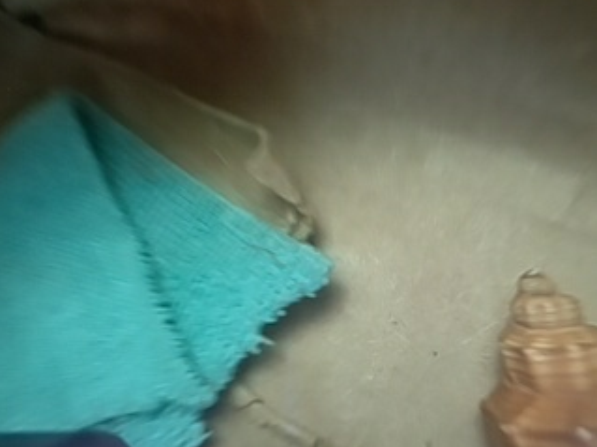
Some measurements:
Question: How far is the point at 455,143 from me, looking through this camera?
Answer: Approximately 13.0 centimetres.

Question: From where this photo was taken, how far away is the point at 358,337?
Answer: Approximately 12.6 centimetres.

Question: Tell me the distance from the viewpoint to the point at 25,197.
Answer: Approximately 13.7 centimetres.

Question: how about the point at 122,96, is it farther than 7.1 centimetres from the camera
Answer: Yes.

